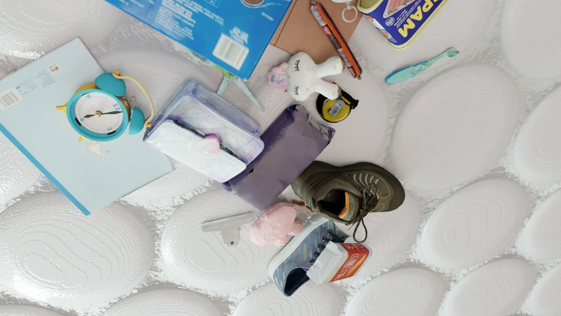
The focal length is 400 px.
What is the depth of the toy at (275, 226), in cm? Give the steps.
Opposite edges: (252, 242), (295, 208)
Physical size: about 10.6 cm
Size in pixels = sqrt((295 - 252)^2 + (242 - 208)^2) = 55 px
Distance = focal length * physical size / size in pixels = 400 * 10.6 / 55 = 77.1 cm
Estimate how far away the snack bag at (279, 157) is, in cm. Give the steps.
Opposite edges: (314, 119), (242, 199)
Physical size: about 18.8 cm
Size in pixels = sqrt((314 - 242)^2 + (199 - 119)^2) = 108 px
Distance = focal length * physical size / size in pixels = 400 * 18.8 / 108 = 69.6 cm
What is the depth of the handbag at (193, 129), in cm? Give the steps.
Opposite edges: (165, 103), (250, 162)
Physical size: about 16.5 cm
Size in pixels = sqrt((250 - 165)^2 + (162 - 103)^2) = 103 px
Distance = focal length * physical size / size in pixels = 400 * 16.5 / 103 = 64.1 cm
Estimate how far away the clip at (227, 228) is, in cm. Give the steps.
Opposite edges: (202, 230), (254, 218)
Physical size: about 10.3 cm
Size in pixels = sqrt((254 - 202)^2 + (230 - 218)^2) = 53 px
Distance = focal length * physical size / size in pixels = 400 * 10.3 / 53 = 77.7 cm
